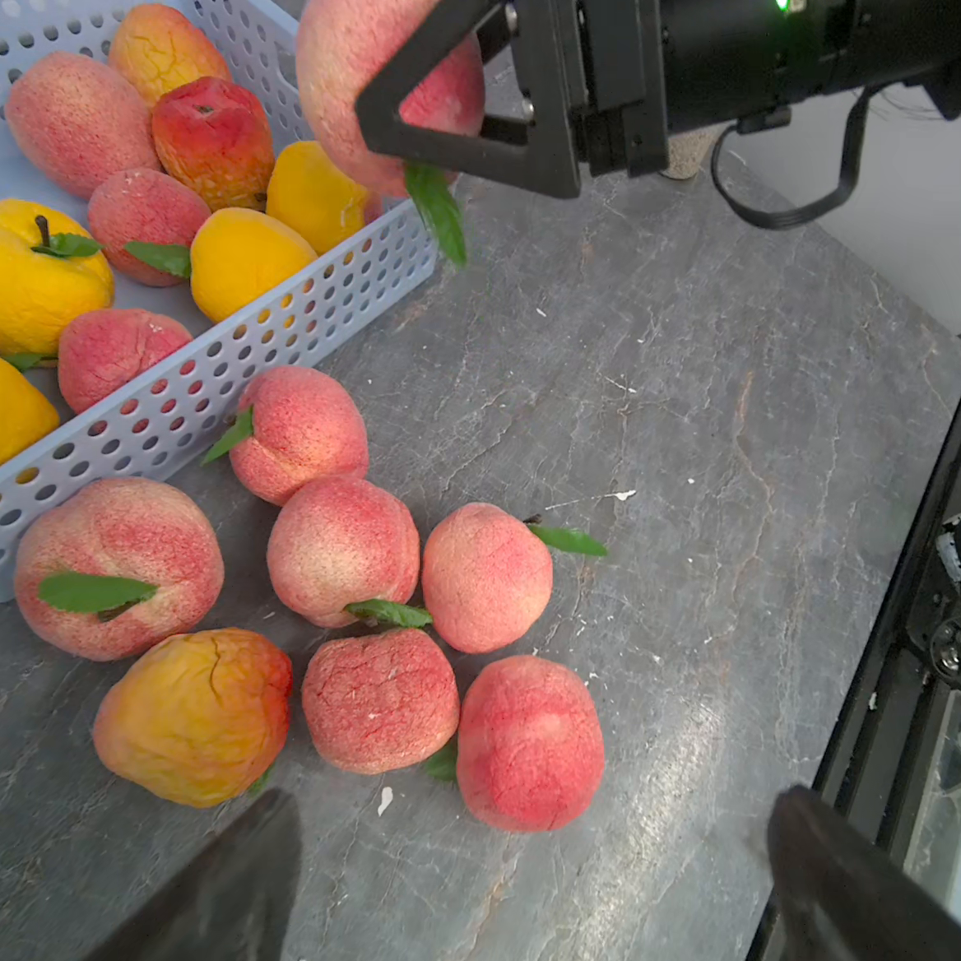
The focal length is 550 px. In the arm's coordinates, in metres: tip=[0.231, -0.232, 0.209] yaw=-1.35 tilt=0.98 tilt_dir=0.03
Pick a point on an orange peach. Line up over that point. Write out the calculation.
Orange peach: pixel (343, 540)
Going straight down, the gripper lands at: (421, 810)
Gap right in the image ≈ -0.050 m
Gap up in the image ≈ 0.098 m
Image right, in the arm's axes = (cos(yaw), sin(yaw)) = (cos(-1.35), sin(-1.35)) = (0.219, -0.976)
Image up, in the arm's axes = (-sin(yaw), cos(yaw)) = (0.976, 0.219)
Move = gap right × image right + gap up × image up = -0.050 × (0.219, -0.976) + 0.098 × (0.976, 0.219) = (0.085, 0.070) m
Goal = tip + move = (0.231, -0.232) + (0.085, 0.070) = (0.316, -0.162) m
Length of the move = √(0.085² + 0.070²) = 0.110 m
Lined up to begin with (within 0.02 m)? 0.110 ≥ 0.02, so no
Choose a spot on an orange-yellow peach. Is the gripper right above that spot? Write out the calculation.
Orange-yellow peach: pixel (195, 714)
Going straight down, the gripper lands at: (421, 810)
Gap right in the image ≈ -0.094 m
Gap up in the image ≈ 0.030 m
Image right, in the arm's axes = (cos(yaw), sin(yaw)) = (cos(-1.35), sin(-1.35)) = (0.219, -0.976)
Image up, in the arm's axes = (-sin(yaw), cos(yaw)) = (0.976, 0.219)
Move = gap right × image right + gap up × image up = -0.094 × (0.219, -0.976) + 0.030 × (0.976, 0.219) = (0.009, 0.098) m
Goal = tip + move = (0.231, -0.232) + (0.009, 0.098) = (0.240, -0.134) m
Length of the move = √(0.009² + 0.098²) = 0.098 m
Lined up (within 0.02 m)? 0.098 ≥ 0.02, so no
